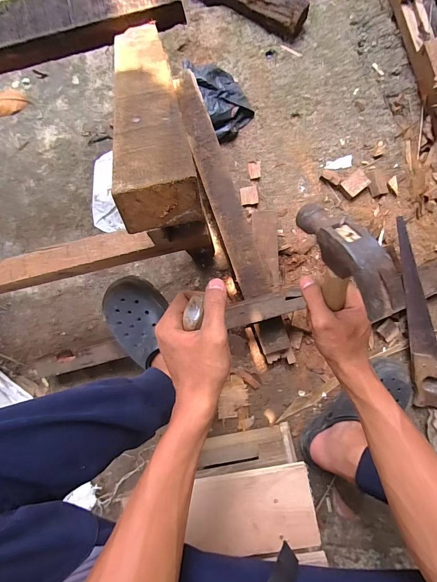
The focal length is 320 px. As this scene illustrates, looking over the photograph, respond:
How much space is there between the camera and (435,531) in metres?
0.292

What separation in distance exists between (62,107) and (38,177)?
0.599ft

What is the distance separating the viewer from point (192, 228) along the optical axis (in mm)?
463

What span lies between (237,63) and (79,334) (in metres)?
0.743

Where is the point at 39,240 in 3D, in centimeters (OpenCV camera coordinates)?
(-41.9, -11.9, 74.2)

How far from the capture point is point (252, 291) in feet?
2.195

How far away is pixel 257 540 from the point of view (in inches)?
18.07

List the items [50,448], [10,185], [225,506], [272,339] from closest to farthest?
1. [50,448]
2. [225,506]
3. [272,339]
4. [10,185]

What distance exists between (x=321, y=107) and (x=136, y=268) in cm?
56.9

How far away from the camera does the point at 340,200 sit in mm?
724

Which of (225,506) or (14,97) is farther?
(14,97)

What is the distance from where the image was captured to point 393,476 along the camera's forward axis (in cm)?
32.3

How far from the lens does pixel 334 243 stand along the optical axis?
0.291 metres

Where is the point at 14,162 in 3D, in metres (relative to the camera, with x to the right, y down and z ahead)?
(-0.487, -0.307, 0.758)

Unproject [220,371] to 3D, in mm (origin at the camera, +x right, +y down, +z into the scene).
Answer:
(2, 75, 296)

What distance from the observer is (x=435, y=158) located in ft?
2.375

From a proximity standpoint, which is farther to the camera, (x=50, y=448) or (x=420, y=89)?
(x=420, y=89)

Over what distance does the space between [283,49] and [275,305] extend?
2.026 feet

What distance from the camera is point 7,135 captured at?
765mm

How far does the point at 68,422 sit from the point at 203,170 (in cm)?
52.7

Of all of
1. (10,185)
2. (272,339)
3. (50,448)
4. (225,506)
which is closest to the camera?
(50,448)

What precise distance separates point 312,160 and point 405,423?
599 millimetres

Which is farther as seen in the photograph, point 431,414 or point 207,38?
point 207,38
